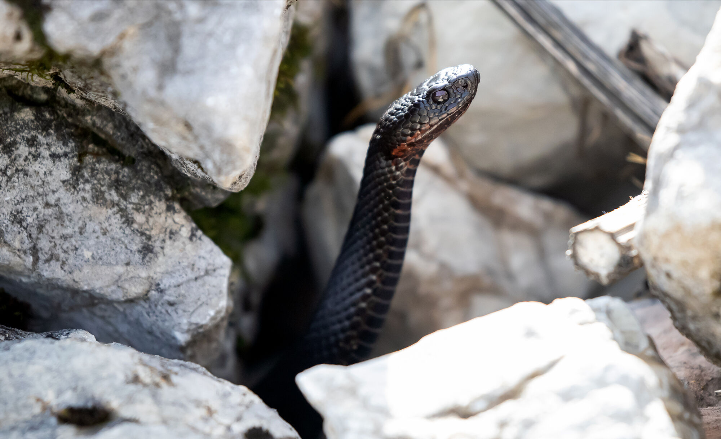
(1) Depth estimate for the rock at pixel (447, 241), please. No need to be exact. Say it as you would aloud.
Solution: fifteen centimetres
